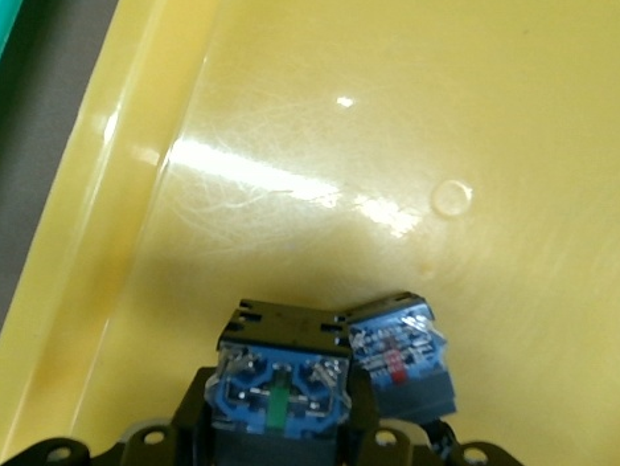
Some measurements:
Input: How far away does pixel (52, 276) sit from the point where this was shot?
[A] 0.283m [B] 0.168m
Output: B
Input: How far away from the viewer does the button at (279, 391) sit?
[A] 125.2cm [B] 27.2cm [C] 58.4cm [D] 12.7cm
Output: D
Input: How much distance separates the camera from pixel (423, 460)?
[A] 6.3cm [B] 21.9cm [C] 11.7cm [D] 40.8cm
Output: C
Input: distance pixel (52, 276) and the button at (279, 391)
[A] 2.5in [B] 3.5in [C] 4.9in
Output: B
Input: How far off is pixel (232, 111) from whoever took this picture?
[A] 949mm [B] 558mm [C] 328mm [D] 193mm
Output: D
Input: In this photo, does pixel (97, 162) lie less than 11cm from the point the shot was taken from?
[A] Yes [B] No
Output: B
